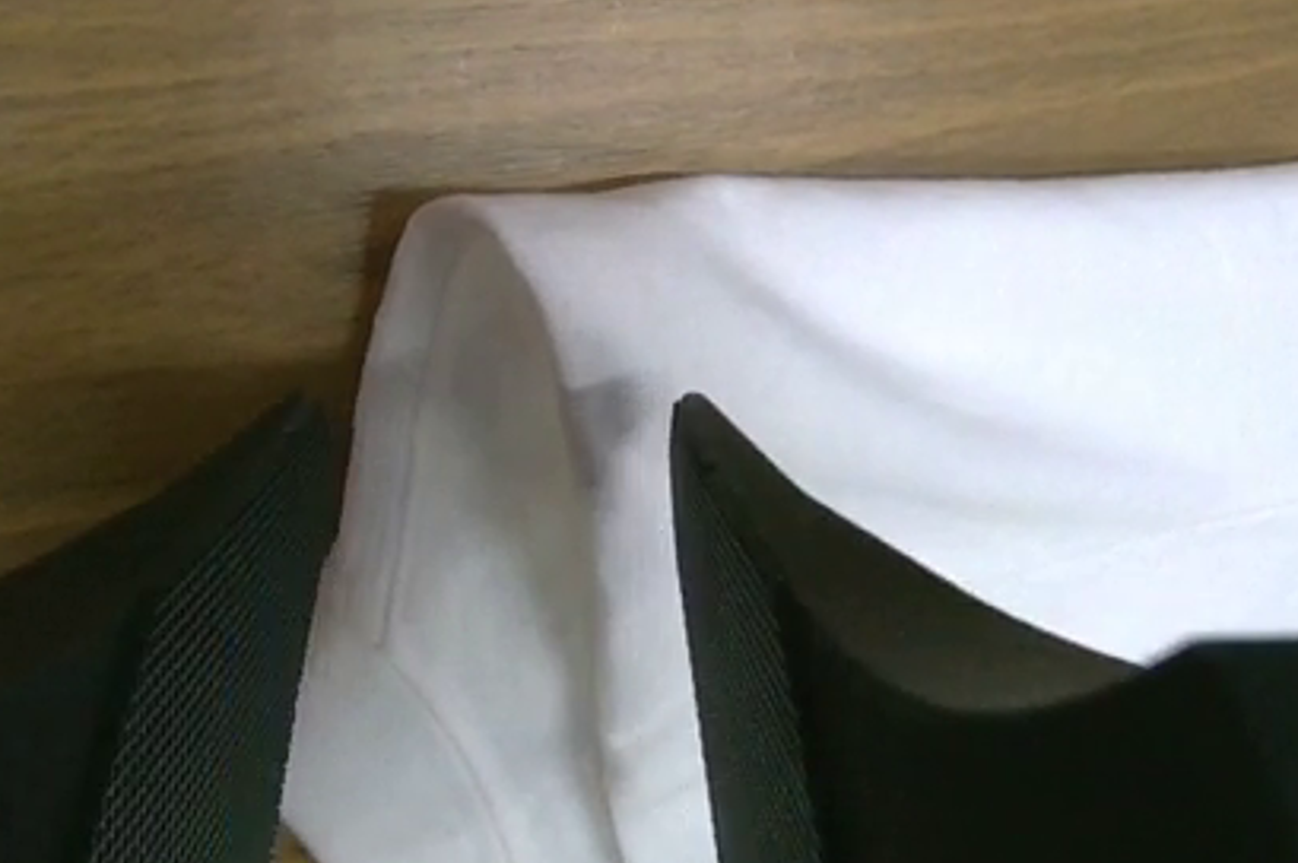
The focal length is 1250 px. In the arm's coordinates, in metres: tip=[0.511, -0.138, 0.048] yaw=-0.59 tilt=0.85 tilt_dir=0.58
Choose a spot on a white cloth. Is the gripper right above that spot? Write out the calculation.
White cloth: at (1159, 410)
Going straight down, the gripper lands at: (438, 391)
Error right in the image ≈ 0.131 m
Error up in the image ≈ -0.014 m
Image right, in the arm's axes = (cos(yaw), sin(yaw)) = (cos(-0.59), sin(-0.59)) = (0.831, -0.556)
Image up, in the arm's axes = (-sin(yaw), cos(yaw)) = (0.556, 0.831)
Move = error right · image right + error up · image up = 0.131 · (0.831, -0.556) + (-0.014) · (0.556, 0.831) = (0.101, -0.084) m
Goal = tip + move = (0.511, -0.138) + (0.101, -0.084) = (0.612, -0.222) m
Length of the move = √(0.101² + (-0.084)²) = 0.131 m
Lined up (within 0.02 m)? 0.131 ≥ 0.02, so no
